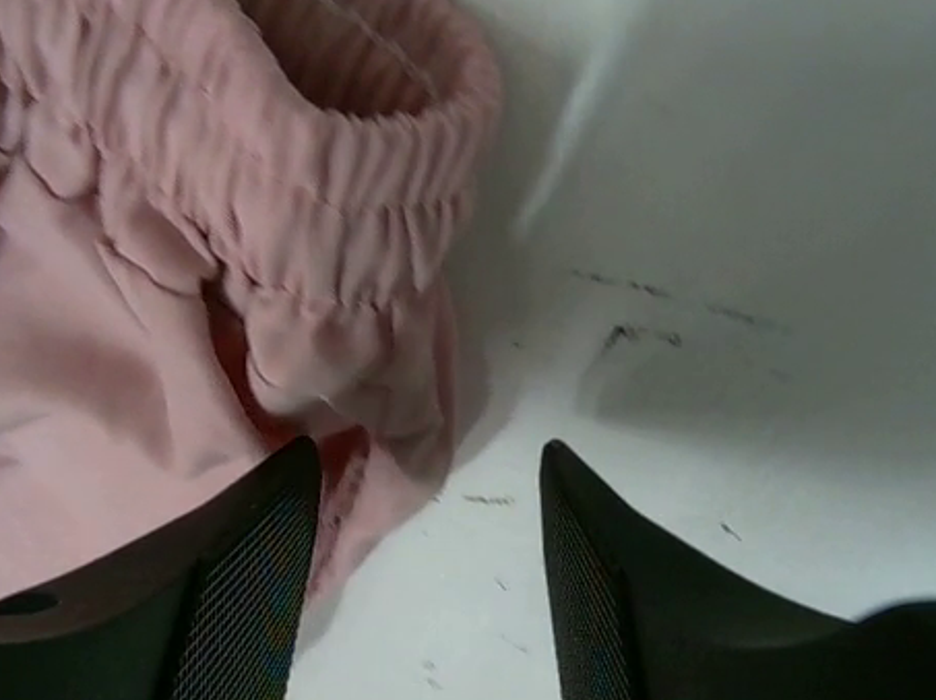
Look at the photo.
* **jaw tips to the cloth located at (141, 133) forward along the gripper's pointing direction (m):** 0.021
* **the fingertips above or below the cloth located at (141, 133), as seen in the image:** below
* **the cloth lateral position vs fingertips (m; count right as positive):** -0.042
